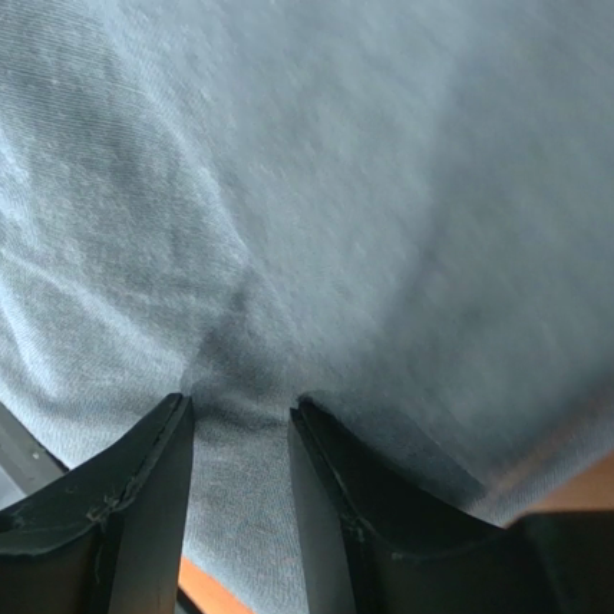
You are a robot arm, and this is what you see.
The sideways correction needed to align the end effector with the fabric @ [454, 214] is 1.3 inches right.
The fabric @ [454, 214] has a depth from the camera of 3.8 inches.
